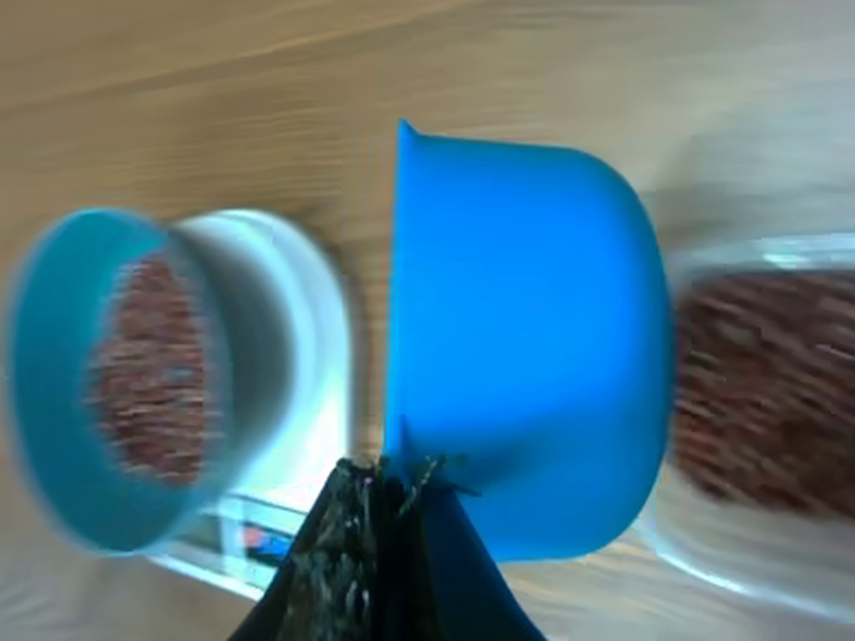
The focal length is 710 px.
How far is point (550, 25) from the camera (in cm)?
33.4
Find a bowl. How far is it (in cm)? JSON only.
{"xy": [114, 511], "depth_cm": 36.2}
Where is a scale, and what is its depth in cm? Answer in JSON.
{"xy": [273, 277], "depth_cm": 36.1}
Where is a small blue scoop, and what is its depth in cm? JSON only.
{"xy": [531, 358], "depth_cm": 10.4}
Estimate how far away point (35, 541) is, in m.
0.527
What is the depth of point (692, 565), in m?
0.298
